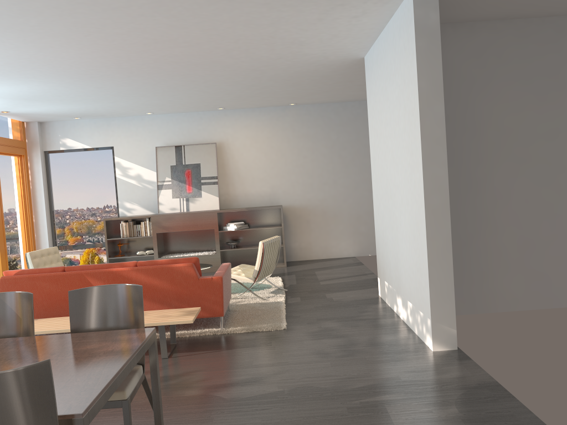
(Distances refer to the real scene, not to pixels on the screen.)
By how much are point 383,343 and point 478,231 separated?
5.62 feet

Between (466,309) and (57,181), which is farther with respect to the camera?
(57,181)

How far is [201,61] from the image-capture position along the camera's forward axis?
6.08 m

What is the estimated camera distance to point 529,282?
536 centimetres

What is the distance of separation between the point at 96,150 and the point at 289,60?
5368mm

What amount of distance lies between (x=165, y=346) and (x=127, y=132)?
248 inches

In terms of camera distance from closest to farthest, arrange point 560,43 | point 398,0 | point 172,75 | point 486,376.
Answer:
point 486,376 → point 398,0 → point 560,43 → point 172,75

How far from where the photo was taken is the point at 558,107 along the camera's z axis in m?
5.29

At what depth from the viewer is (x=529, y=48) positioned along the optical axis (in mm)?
5254

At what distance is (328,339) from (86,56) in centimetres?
407

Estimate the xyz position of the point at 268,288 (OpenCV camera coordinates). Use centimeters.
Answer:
(-22, 120, 732)

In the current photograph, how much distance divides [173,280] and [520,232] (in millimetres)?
3771

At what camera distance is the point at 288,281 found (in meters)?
7.89

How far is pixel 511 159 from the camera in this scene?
5300 millimetres

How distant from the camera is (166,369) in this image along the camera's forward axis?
4317 mm

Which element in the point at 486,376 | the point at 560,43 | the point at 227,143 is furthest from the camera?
the point at 227,143

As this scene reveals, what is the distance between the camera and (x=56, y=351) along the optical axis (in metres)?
2.73

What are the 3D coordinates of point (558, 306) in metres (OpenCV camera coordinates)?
(3.02, 1.08, 5.38)

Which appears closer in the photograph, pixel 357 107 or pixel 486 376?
pixel 486 376

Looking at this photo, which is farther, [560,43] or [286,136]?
[286,136]

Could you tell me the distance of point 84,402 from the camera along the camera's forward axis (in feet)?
6.62

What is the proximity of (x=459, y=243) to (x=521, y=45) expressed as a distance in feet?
7.30

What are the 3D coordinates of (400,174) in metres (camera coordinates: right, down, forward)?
(1.19, -0.35, 5.02)
